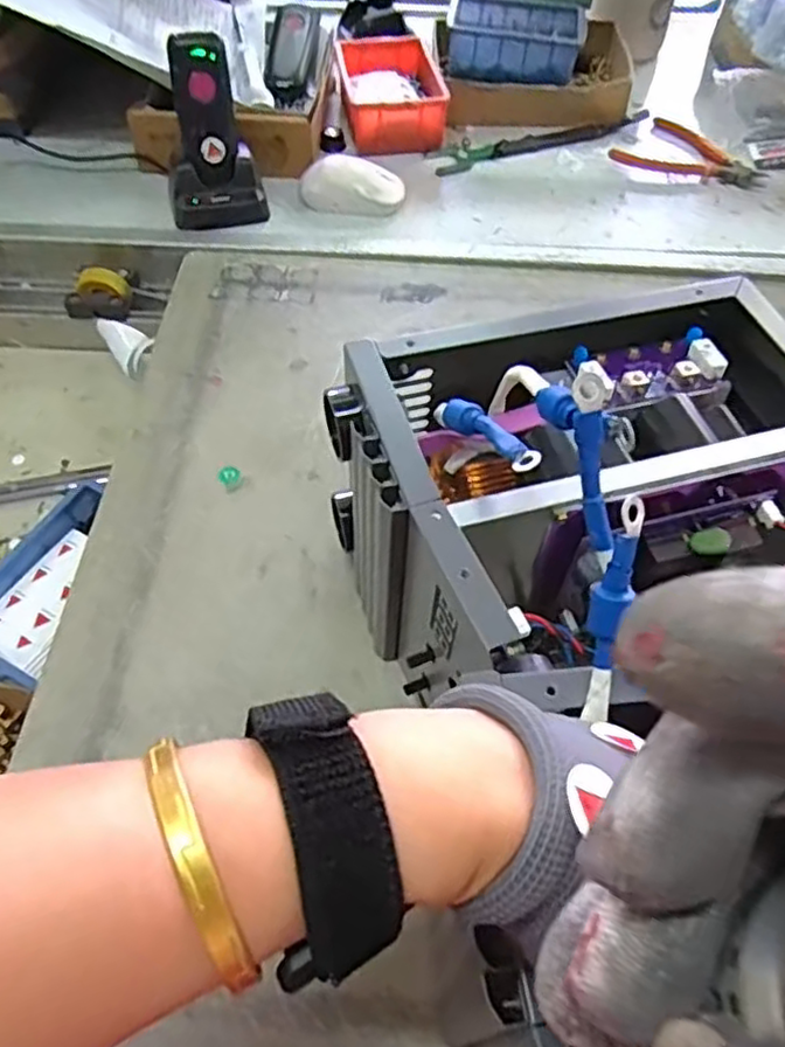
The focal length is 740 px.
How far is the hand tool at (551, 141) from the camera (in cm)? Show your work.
Opposite edges: (442, 159), (647, 110)
Actual size across the line of sight: about 22.2 cm
Size in the image = sqrt((647 - 442)^2 + (159 - 110)^2) = 211 px
Distance from the camera = focal length * actual size / size in the image = 740 * 22.2 / 211 = 77.9 cm
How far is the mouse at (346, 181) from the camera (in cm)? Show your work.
Opposite edges: (299, 181), (406, 194)
Actual size across the line of sight: about 10.2 cm
Size in the image = sqrt((406 - 299)^2 + (194 - 181)^2) = 108 px
Distance from the camera = focal length * actual size / size in the image = 740 * 10.2 / 108 = 69.9 cm
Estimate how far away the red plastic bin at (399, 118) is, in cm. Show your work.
Opposite edges: (390, 37), (390, 155)
Actual size across the line of sight: about 12.7 cm
Size in the image = 155 - 37 = 118 px
Distance from the camera = focal length * actual size / size in the image = 740 * 12.7 / 118 = 79.6 cm
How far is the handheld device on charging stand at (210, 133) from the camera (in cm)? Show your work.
Opposite edges: (187, 32), (224, 228)
Actual size across the line of sight: about 17.6 cm
Size in the image = sqrt((224 - 187)^2 + (228 - 32)^2) = 199 px
Distance from the camera = focal length * actual size / size in the image = 740 * 17.6 / 199 = 65.4 cm
